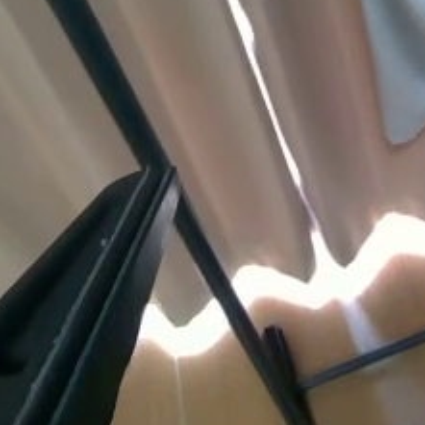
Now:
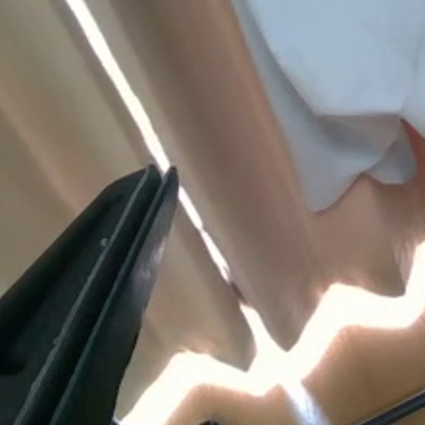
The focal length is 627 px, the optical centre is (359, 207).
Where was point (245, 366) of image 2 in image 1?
[306, 279]
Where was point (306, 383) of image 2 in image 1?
[360, 300]
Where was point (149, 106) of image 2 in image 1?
[256, 20]
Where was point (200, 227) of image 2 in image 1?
[284, 146]
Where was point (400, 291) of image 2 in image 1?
out of view
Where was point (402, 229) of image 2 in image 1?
out of view
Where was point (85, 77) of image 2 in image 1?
out of view
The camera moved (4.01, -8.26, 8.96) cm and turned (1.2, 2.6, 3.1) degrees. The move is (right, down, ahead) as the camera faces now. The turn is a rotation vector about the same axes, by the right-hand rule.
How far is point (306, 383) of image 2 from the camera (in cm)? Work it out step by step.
Match in image 1: (360, 300)
Lens distortion: small
Corrected for the turn = (360, 300) rotated by (-1.2, -2.6, -3.1) degrees = (337, 314)
Parallax in y = 314 − 383 = -69 px
Pixels from centre = 314 − 207 = 107 px
Depth = (focal length × move down − pixels from centre × move ahead) ÷ parallax = (627 × (-8.26) − 107 × 8.96) ÷ (-69) = (-5179.02 − 958.72) ÷ (-69) = -6137.74 ÷ (-69) = 89.0 cm
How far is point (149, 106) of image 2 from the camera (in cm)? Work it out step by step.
Match in image 1: (256, 20)
Lens distortion: small
Corrected for the turn = (256, 20) rotated by (-1.2, -2.6, -3.1) degrees = (218, 39)
Parallax in x = 218 − 149 = 69 px
Pixels from centre = 218 − 359 = -141 px
Depth = (focal length × move right − pixels from centre × move ahead) ÷ parallax = (627 × 4.01 − (-141) × 8.96) ÷ 69 = (2514.27 − (-1263.36)) ÷ 69 = 3777.63 ÷ 69 = 54.7 cm
